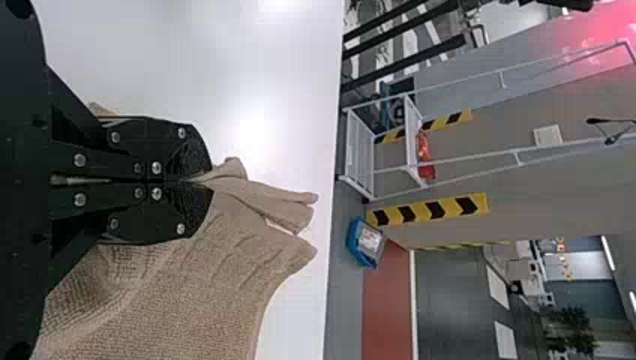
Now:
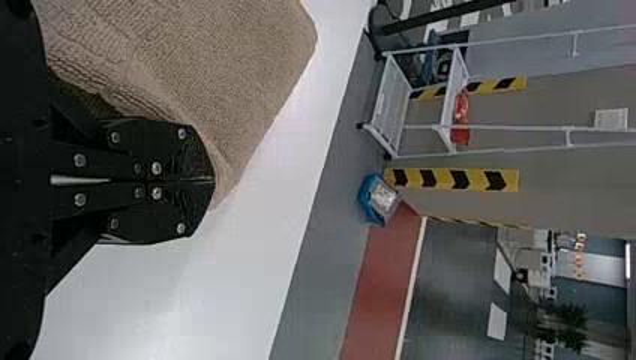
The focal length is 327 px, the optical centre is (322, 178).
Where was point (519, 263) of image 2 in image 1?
[511, 275]
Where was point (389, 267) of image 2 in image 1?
[389, 307]
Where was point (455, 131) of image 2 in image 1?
[421, 168]
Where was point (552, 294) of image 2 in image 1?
[550, 300]
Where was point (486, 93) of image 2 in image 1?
[441, 128]
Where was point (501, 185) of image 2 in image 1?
[473, 208]
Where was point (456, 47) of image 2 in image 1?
[406, 95]
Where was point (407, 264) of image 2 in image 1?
[405, 300]
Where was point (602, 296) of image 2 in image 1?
[595, 292]
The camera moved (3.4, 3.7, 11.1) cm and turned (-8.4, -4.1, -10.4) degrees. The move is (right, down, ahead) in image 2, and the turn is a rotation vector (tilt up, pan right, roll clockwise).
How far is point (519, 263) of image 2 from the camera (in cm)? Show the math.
In image 1: (511, 275)
Lens distortion: small
Corrected for the turn = (511, 275) rotated by (8.4, 4.1, 10.4) degrees = (518, 262)
Shift in x = 518 - 519 = -1 px, too small to triangulate
Depth by eye ~ 697.3 cm
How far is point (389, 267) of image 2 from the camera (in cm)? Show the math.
In image 1: (389, 307)
Lens distortion: small
Corrected for the turn = (389, 307) rotated by (8.4, 4.1, 10.4) degrees = (390, 267)
Shift in x = 390 - 389 = 1 px, too small to triangulate
Depth by eye ~ 242.3 cm
